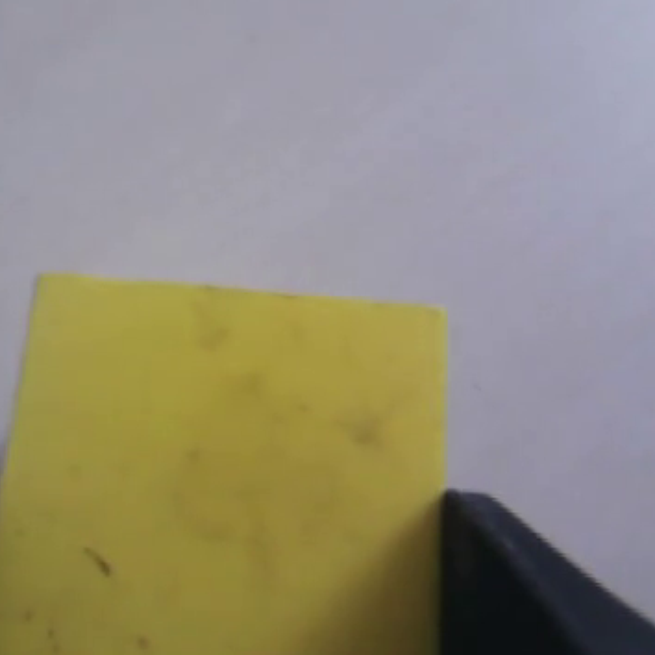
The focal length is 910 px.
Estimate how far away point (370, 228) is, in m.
0.287
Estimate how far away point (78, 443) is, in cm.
12.0
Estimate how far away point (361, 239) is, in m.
0.286
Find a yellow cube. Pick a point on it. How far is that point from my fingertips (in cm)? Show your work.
Where the fingertips would meet: pixel (220, 556), depth: about 12.0 cm
Yellow cube: pixel (213, 576), depth: about 11.4 cm
Forward = object depth - fingertip depth = 11.4 - 12.0 = -0.6 cm
Right of the fingertips: about -0.1 cm
Down from the fingertips: about 0.1 cm
Total distance = sqrt(forward^2 + right^2 + down^2) = sqrt((-0.6)^2 + (-0.1)^2 + 0.1^2) = 0.6 cm
